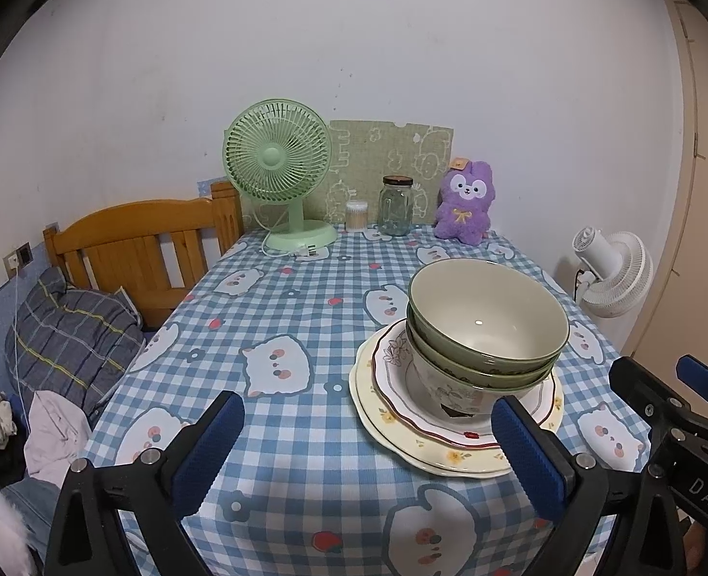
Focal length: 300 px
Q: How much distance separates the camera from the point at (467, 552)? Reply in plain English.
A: That's 14.3cm.
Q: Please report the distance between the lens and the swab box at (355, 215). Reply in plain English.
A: Its depth is about 70.8cm.
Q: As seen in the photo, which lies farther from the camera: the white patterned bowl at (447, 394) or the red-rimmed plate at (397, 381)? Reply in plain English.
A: The red-rimmed plate is deeper.
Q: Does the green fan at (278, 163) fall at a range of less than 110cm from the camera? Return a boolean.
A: true
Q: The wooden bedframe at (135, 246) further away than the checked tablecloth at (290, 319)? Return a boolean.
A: true
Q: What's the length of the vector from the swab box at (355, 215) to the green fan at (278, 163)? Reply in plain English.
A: Close to 25.5cm.
